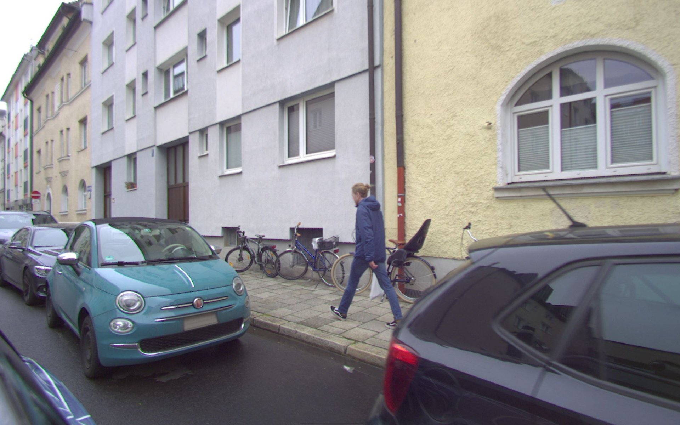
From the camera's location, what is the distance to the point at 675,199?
12.3ft

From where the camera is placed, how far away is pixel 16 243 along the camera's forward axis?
310 inches

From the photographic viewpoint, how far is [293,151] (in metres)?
7.98

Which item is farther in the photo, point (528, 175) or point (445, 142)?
point (445, 142)

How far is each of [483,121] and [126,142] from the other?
554 inches

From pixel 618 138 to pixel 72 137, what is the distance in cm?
2479

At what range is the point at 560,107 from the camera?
15.1 ft

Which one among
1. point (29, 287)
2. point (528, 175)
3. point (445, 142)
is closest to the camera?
point (528, 175)

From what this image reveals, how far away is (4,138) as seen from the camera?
40306 millimetres

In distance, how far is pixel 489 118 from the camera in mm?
4981

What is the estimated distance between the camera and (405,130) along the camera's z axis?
19.3 ft

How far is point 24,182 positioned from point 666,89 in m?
41.7

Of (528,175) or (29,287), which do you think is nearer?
(528,175)

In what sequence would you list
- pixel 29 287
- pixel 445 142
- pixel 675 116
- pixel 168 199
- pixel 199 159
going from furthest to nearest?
pixel 168 199 → pixel 199 159 → pixel 29 287 → pixel 445 142 → pixel 675 116

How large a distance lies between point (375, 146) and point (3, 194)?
52.7m

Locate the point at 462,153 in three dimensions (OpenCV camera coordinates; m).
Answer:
(1.88, -0.83, 5.20)

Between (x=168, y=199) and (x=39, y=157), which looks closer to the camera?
(x=168, y=199)

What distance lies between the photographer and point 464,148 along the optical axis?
5.19m

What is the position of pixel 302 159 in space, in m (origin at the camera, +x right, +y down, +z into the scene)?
(-0.70, -1.09, 7.68)

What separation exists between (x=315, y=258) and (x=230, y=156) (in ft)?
14.7

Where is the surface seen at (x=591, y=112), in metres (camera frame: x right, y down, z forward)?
(5.48, -2.06, 7.55)

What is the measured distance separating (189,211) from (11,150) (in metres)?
39.2

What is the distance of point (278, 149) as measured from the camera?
797 centimetres
